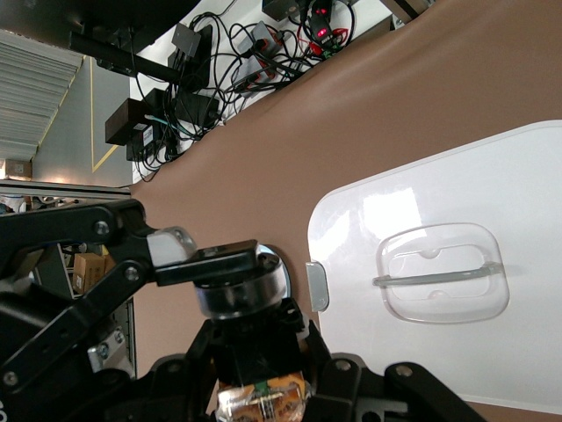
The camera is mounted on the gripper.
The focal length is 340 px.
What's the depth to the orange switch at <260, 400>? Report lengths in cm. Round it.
approx. 13 centimeters
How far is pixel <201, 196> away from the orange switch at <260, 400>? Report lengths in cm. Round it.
approx. 87 centimeters
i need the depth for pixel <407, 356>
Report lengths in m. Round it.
approx. 0.36 meters
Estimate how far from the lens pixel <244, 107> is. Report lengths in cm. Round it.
approx. 83 centimeters
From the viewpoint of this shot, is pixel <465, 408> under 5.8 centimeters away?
no
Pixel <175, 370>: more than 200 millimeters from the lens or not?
no
